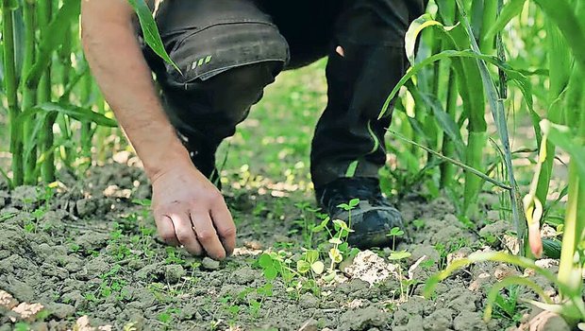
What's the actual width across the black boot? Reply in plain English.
The black boot has a width of 0.10 metres.
